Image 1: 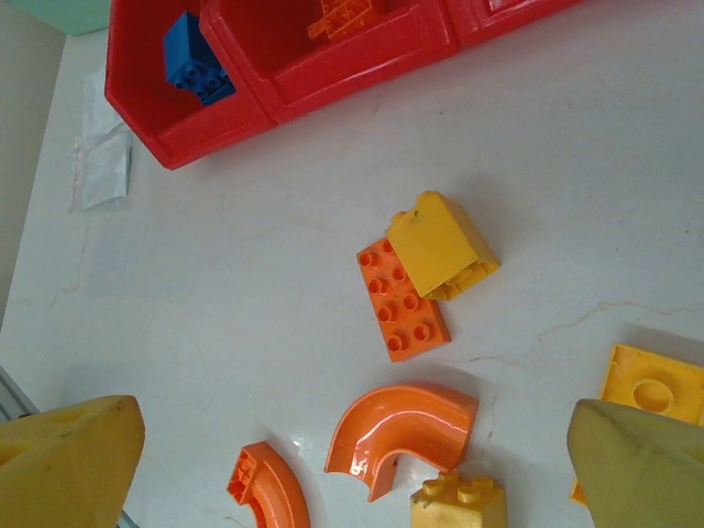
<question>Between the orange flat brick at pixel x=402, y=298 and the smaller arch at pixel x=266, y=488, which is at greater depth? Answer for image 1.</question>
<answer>the smaller arch</answer>
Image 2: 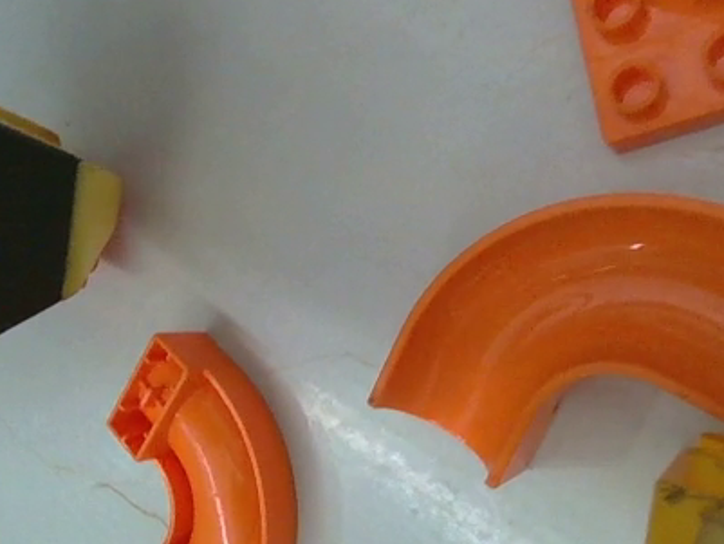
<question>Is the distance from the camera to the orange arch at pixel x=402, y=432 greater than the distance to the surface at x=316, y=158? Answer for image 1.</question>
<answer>nope</answer>
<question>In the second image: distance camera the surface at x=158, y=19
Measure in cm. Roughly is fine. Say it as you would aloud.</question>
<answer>twenty-one centimetres</answer>
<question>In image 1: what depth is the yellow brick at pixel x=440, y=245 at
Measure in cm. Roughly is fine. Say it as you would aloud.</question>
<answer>nineteen centimetres</answer>
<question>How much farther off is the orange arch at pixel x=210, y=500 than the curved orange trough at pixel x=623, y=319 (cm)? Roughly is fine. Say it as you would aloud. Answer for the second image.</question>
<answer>five centimetres</answer>
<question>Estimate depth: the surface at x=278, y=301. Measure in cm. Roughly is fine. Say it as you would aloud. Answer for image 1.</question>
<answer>twenty-nine centimetres</answer>
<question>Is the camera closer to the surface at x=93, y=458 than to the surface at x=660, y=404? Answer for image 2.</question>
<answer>nope</answer>
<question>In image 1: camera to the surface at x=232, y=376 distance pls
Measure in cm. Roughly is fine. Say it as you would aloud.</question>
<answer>thirty-one centimetres</answer>
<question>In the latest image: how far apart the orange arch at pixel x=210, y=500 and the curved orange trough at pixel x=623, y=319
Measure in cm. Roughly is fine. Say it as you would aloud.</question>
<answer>eleven centimetres</answer>
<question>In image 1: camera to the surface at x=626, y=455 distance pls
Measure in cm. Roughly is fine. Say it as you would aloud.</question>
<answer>eight centimetres</answer>
